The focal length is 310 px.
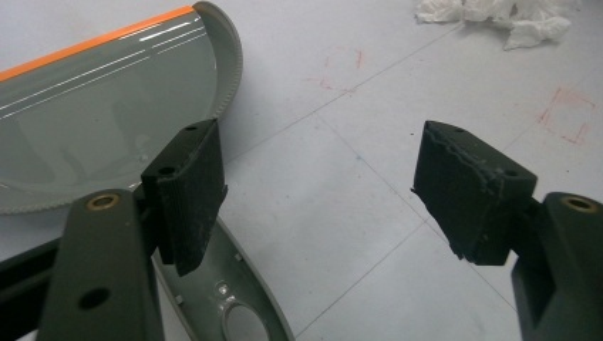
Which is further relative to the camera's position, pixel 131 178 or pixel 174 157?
pixel 131 178

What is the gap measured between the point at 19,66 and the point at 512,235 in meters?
0.284

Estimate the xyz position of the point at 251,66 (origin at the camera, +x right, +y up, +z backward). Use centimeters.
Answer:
(-3.6, 7.4, -21.7)

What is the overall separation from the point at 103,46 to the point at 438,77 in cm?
23.7

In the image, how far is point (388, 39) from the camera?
237 millimetres

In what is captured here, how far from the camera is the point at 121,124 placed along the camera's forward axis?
0.615 ft

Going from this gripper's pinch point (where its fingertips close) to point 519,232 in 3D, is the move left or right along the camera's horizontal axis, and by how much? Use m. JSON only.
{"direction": "right", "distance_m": 0.048}

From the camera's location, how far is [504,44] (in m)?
0.238

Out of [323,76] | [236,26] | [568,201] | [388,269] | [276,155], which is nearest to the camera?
[568,201]

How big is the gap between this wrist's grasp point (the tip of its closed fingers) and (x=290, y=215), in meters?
0.063

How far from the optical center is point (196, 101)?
198 millimetres

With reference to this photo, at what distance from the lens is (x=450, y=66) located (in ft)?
0.734

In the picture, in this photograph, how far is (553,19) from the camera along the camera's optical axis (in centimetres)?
25.4

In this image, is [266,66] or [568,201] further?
[266,66]

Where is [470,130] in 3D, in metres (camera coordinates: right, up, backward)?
(0.107, 0.026, -0.195)

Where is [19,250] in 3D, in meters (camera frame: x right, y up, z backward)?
(-0.135, -0.038, -0.146)

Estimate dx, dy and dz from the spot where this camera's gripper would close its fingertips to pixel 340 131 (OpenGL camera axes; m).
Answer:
(0.019, 0.020, -0.084)

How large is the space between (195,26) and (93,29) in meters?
0.077

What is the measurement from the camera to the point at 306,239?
157 millimetres

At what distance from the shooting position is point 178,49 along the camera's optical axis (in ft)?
0.718

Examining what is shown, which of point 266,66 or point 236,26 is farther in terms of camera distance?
point 236,26

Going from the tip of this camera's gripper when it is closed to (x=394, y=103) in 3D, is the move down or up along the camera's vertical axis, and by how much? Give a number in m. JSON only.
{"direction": "up", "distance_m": 0.040}

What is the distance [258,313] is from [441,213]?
0.074 metres

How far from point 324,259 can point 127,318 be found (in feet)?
0.374

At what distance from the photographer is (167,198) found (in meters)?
0.076

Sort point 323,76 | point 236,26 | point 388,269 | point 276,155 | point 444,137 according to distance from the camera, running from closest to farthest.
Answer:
point 444,137, point 388,269, point 276,155, point 323,76, point 236,26

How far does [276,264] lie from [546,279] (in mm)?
111
